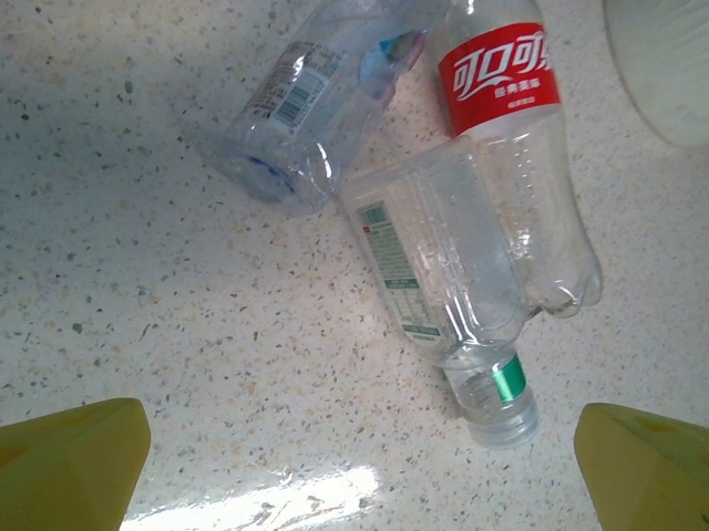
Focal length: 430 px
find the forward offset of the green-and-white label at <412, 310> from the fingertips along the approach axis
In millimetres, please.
114
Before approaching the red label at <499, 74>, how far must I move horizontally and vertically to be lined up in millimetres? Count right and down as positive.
73, -59
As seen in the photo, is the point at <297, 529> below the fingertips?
yes
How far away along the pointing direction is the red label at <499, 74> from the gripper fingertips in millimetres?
185
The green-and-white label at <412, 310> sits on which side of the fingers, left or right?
right
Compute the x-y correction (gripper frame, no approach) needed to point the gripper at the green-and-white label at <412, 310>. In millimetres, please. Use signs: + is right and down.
25, 45
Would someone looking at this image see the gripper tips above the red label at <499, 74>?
no
